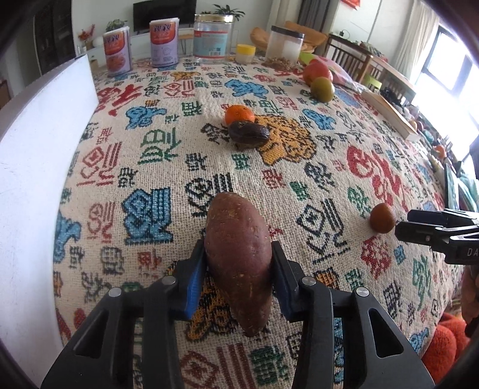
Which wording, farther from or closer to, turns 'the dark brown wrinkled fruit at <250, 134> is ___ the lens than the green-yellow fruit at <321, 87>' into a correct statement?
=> closer to
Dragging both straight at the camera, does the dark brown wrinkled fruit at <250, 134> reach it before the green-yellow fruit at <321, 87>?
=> yes
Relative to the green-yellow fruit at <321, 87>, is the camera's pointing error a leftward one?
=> yes
